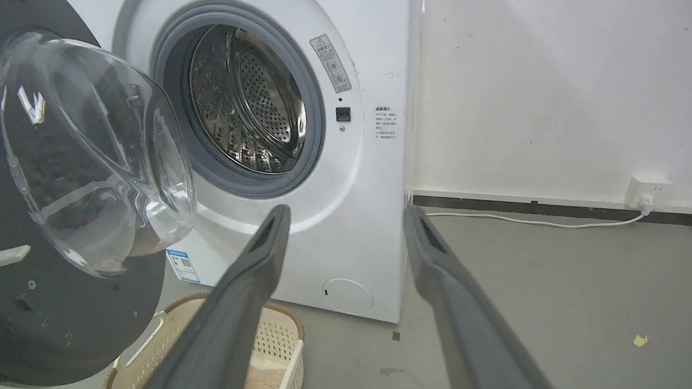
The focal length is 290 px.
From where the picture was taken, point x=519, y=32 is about 73.5 cm away.
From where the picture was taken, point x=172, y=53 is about 47.3 cm away.
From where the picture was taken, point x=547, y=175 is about 89.2 cm away.
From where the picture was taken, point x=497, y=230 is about 91.5 cm away.
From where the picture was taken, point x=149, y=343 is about 49.8 cm away.
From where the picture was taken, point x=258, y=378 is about 48.4 cm away.
